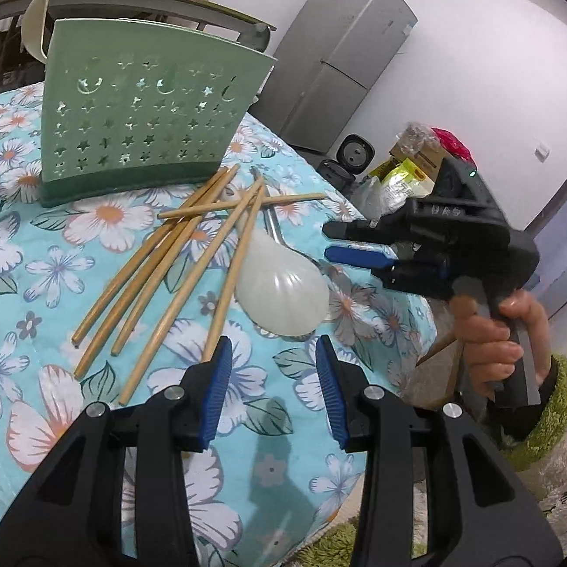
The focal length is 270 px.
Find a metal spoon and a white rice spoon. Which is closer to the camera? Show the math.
Metal spoon: at (275, 222), depth ≈ 25.6 cm
White rice spoon: at (282, 287), depth ≈ 18.4 cm
Depths: 18.4 < 25.6
Closer to the camera: white rice spoon
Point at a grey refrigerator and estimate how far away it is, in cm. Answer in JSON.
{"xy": [342, 70], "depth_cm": 146.8}
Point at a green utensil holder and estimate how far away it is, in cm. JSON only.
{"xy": [141, 117], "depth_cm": 15.4}
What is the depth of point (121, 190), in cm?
18.6
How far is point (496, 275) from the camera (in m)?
0.154
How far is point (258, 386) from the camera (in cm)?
14.6
